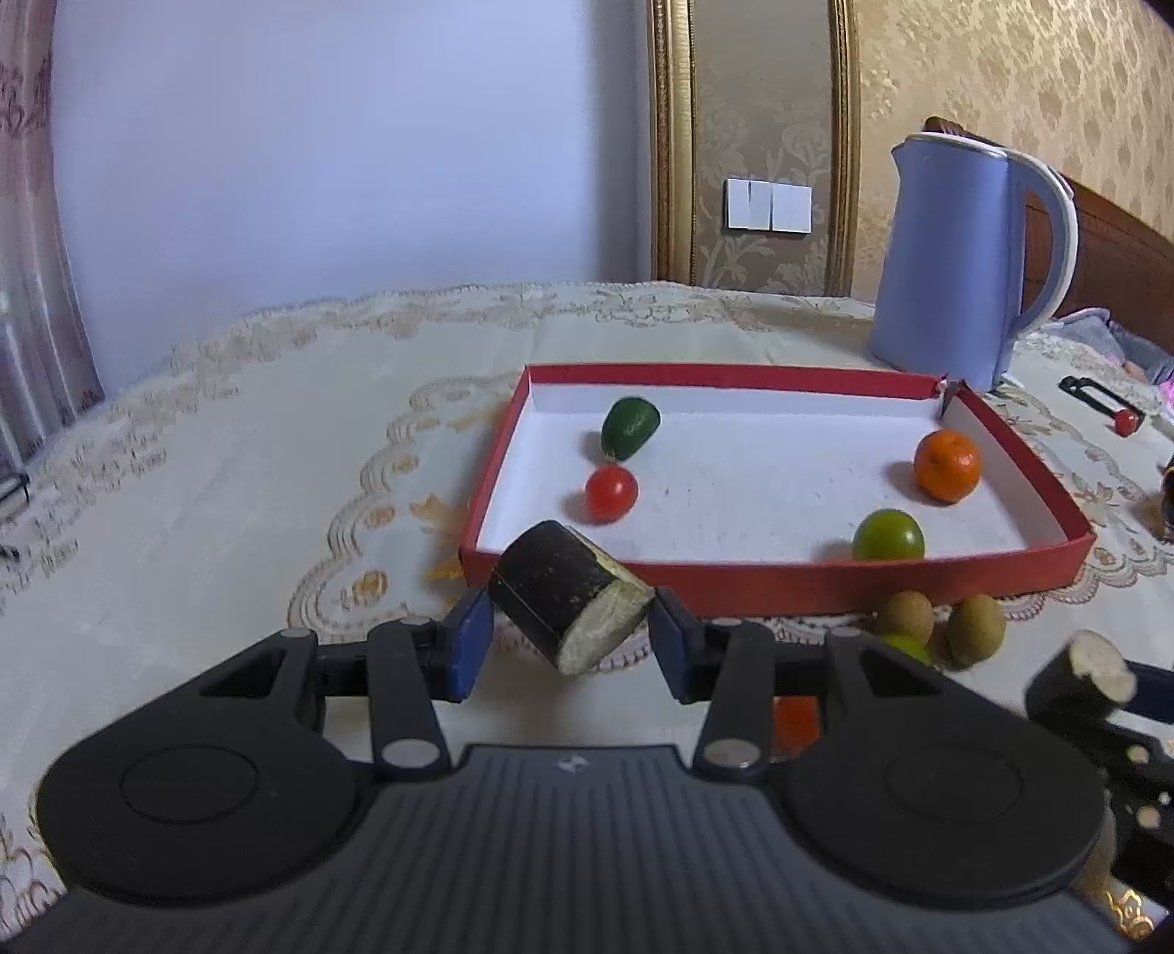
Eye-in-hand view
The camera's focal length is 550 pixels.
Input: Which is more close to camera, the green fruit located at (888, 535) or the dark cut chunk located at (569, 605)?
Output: The dark cut chunk.
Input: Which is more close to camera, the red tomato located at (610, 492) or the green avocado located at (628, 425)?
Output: The red tomato.
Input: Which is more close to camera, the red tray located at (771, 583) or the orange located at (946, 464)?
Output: The red tray.
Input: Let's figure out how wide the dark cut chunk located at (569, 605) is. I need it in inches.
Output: Roughly 1.6 in.
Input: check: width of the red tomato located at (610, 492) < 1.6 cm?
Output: No.
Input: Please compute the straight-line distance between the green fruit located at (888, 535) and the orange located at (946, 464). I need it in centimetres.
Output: Roughly 9.6 cm.
